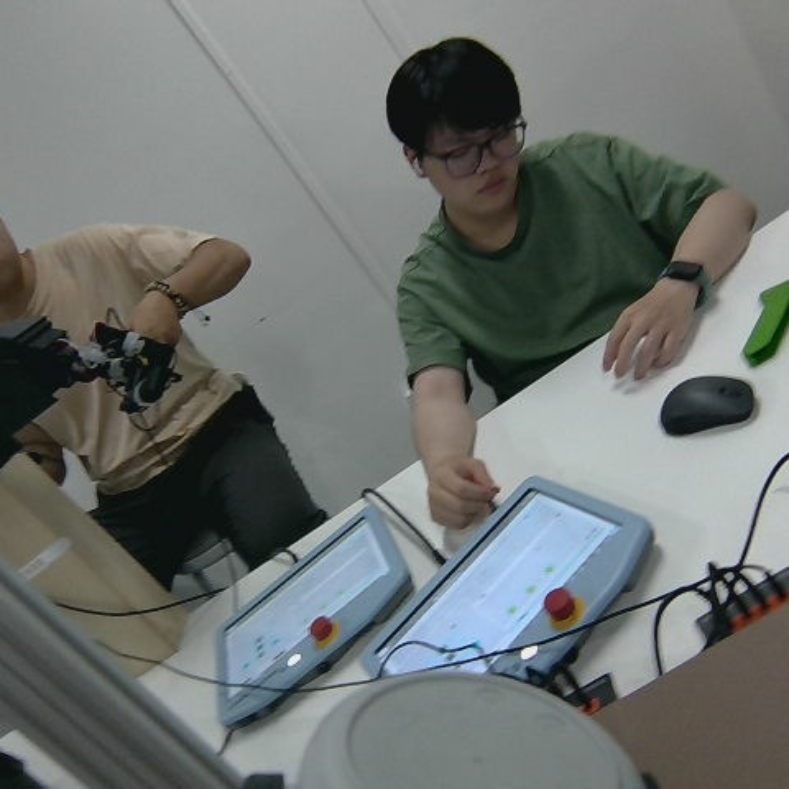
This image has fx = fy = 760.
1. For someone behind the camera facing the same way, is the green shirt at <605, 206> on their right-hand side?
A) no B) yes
B) yes
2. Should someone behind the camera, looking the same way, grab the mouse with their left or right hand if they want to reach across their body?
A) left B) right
A) left
